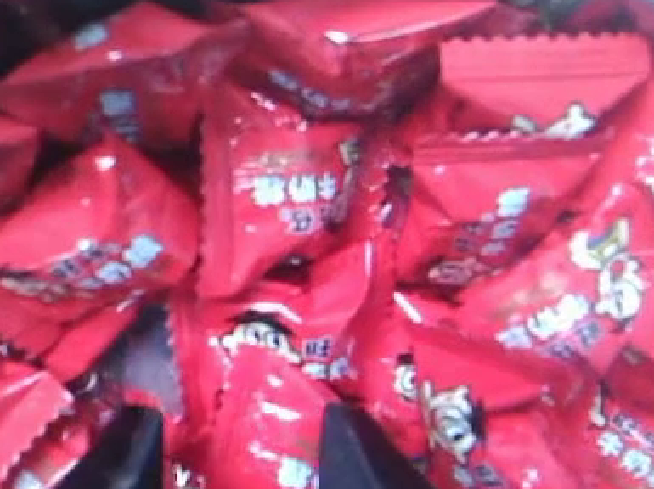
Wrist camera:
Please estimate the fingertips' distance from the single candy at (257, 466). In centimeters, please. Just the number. 0.5
